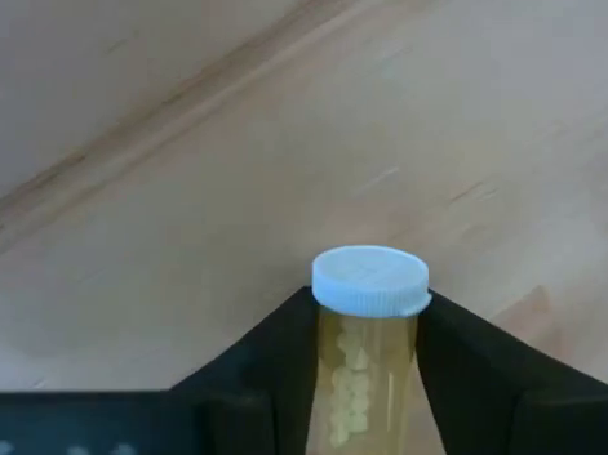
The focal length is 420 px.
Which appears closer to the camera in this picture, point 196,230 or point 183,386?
point 183,386

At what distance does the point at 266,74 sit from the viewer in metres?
0.09

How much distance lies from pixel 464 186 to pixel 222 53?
67 millimetres

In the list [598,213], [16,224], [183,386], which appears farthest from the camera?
[598,213]

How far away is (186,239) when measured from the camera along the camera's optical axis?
0.10m

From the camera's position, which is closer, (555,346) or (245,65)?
(245,65)

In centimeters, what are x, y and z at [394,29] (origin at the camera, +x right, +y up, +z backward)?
(2.1, 4.5, -9.4)

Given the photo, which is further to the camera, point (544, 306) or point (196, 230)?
point (544, 306)

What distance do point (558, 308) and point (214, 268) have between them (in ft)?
0.35

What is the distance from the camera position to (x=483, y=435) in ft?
0.21

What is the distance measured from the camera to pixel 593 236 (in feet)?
0.40

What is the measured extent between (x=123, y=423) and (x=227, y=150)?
6.6 cm

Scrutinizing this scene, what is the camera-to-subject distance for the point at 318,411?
0.363ft

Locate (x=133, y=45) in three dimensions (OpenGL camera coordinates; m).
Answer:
(-0.033, 0.036, -0.084)

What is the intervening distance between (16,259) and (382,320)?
7.8cm

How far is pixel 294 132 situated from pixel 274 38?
0.02m

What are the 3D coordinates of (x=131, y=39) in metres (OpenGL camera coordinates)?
(-0.034, 0.037, -0.083)

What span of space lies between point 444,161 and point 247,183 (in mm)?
50

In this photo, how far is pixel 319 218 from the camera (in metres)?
0.10

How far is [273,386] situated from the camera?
0.06 metres

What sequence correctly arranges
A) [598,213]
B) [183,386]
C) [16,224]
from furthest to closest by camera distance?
[598,213]
[16,224]
[183,386]

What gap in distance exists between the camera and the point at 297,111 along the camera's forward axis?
0.09m

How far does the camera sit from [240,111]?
0.300ft
